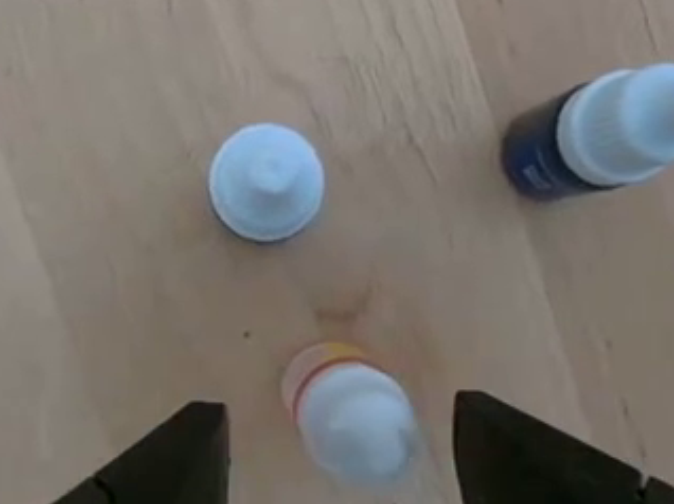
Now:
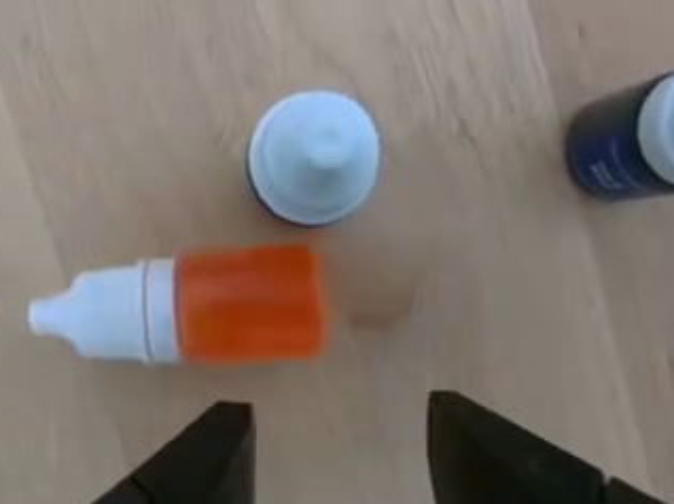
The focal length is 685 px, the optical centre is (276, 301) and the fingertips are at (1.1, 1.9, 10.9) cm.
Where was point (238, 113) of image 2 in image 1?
[205, 130]
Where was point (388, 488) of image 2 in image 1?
[358, 469]
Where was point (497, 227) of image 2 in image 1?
[444, 227]
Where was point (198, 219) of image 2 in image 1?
[172, 230]
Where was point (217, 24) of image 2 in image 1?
[182, 49]
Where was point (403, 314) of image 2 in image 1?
[365, 309]
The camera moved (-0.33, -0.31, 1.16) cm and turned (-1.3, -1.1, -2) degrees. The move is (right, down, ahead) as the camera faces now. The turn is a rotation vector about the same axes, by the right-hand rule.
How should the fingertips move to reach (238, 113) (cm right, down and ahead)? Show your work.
In image 1: (205, 130)
Lens distortion: small
Without the rotation = (205, 130) rotated by (1.3, 1.1, 2) degrees = (224, 112)
Parallax in x = 224 - 238 = -14 px
Pixels from centre = 224 - 276 = -52 px
Depth = (focal length · move right - pixels from centre · move ahead) / parallax = (685 · (-0.33) - (-52) · 1.16) / (-14) = (-226.05 - (-60.32)) / (-14) = -165.73 / (-14) = 11.8 cm
Right of the camera = (x - centre x) · depth / focal length = (238 - 276) · 11.8 / 685 = -0.7 cm
Down from the camera = (y - centre y) · depth / focal length = (113 - 301) · 11.8 / 685 = -3.2 cm
From the fingertips = (right, down, depth) - fingertips = (-0.7, -3.2, 11.8) - (1.1, 1.9, 10.9) = (-1.8, -5.1, 0.9) cm
Between the fingers? no
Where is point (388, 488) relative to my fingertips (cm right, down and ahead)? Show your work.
In image 1: (358, 469)
Lens distortion: small
Without the rotation = (358, 469) rotated by (1.3, 1.1, 2) degrees = (365, 456)
Parallax in y = 456 - 488 = -32 px
Pixels from centre = 456 - 301 = 155 px
Depth = (focal length · move down - pixels from centre · move ahead) / parallax = (685 · (-0.31) - 155 · 1.16) / (-32) = (-212.35 - 179.8) / (-32) = -392.15 / (-32) = 12.3 cm
Right of the camera = (x - centre x) · depth / focal length = (388 - 276) · 12.3 / 685 = 2.0 cm
Down from the camera = (y - centre y) · depth / focal length = (488 - 301) · 12.3 / 685 = 3.4 cm
From the fingertips = (right, down, depth) - fingertips = (2.0, 3.4, 12.3) - (1.1, 1.9, 10.9) = (0.9, 1.5, 1.4) cm
Between the fingers? no
